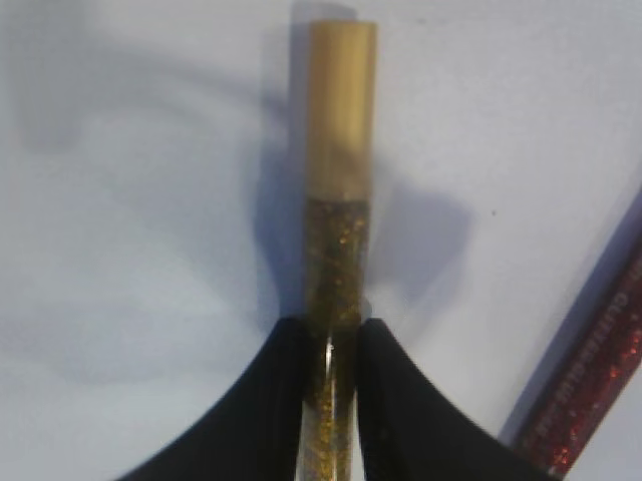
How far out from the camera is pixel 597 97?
105 mm

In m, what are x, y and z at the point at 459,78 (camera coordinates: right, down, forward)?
(0.028, -0.029, 0.101)

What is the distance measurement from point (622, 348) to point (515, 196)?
48mm

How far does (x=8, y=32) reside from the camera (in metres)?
0.089

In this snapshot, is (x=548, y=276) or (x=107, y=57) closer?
(x=107, y=57)

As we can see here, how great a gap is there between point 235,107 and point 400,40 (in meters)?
0.035

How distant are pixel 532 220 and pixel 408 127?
0.038 metres

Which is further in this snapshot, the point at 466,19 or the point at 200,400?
the point at 200,400

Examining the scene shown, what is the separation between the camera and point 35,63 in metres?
0.092

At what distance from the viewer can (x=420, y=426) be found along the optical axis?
2.93 inches

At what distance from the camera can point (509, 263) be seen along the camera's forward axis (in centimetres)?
12.0

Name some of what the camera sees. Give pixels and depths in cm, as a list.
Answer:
- red glitter glue tube [591,381]: 12.6 cm
- gold tube [341,150]: 9.9 cm

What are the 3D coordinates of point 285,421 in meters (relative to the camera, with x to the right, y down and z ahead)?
(-0.006, 0.034, 0.084)

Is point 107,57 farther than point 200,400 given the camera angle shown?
No

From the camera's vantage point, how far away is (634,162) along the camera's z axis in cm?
11.2

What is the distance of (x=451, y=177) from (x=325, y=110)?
33 mm

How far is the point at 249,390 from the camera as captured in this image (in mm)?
85

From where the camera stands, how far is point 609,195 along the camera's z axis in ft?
0.378
